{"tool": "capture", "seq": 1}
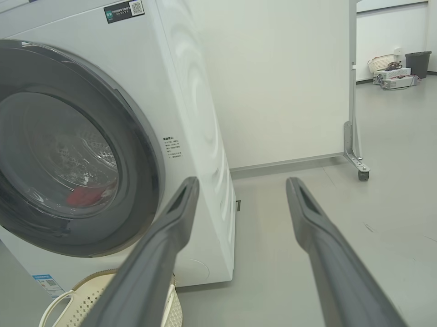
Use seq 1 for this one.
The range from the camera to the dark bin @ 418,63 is 2.210 meters.
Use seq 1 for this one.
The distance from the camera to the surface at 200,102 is 0.611 meters.
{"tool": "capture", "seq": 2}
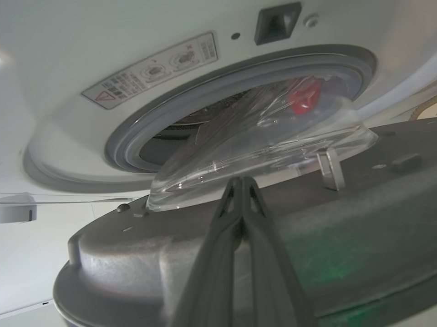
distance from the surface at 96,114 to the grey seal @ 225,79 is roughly 0.080 meters
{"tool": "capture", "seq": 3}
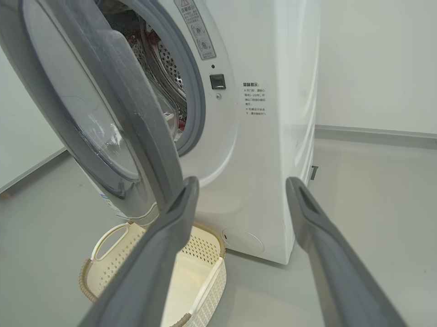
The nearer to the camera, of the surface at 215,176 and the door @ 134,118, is the door @ 134,118.
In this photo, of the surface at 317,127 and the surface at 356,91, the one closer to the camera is the surface at 356,91.
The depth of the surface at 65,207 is 0.929 meters.
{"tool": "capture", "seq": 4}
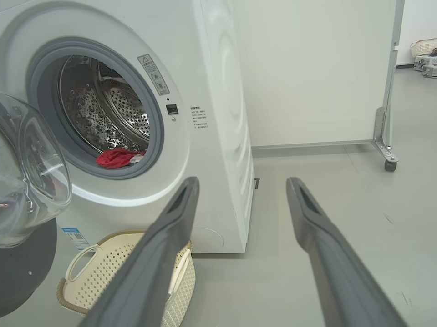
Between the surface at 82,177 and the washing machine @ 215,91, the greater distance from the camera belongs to the surface at 82,177.
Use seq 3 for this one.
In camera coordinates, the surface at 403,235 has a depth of 0.548 meters.
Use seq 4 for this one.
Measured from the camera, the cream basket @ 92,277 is 0.570 meters away.
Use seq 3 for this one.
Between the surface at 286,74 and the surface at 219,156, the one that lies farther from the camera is the surface at 219,156.
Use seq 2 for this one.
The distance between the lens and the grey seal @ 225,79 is 0.147 meters.
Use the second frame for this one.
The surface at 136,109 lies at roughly 0.151 meters from the camera.
